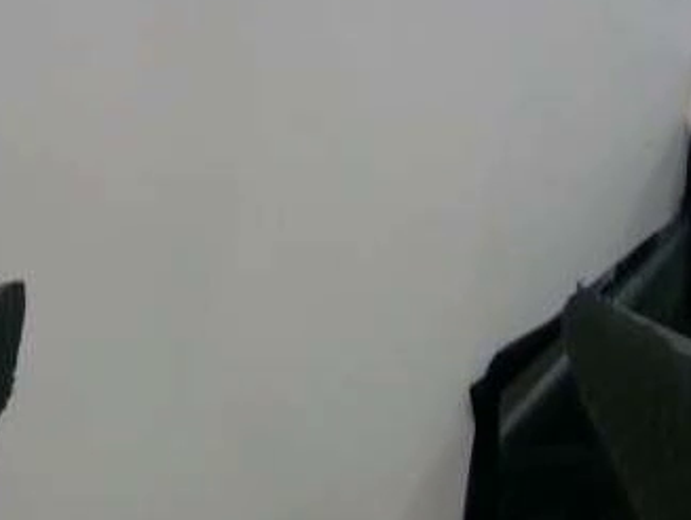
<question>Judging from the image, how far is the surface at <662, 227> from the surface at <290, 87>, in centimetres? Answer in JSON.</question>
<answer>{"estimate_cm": 26.5}</answer>
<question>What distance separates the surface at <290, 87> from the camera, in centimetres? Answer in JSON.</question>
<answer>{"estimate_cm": 45.6}</answer>
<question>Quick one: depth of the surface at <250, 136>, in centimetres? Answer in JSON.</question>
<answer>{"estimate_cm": 45.3}</answer>
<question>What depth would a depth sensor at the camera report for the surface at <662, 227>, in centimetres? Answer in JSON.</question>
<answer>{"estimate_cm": 51.1}</answer>
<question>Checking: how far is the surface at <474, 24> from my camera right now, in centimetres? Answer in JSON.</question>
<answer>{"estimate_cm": 47.7}</answer>
